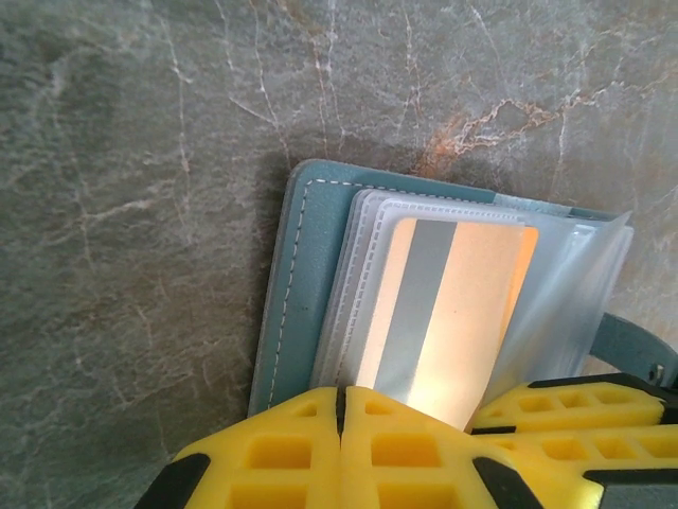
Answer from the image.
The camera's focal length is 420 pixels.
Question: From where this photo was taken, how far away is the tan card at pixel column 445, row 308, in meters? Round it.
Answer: It's roughly 0.10 m from the lens.

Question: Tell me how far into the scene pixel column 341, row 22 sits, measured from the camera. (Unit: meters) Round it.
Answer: Roughly 0.08 m.

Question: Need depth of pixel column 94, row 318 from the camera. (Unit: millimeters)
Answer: I'd estimate 67 mm.

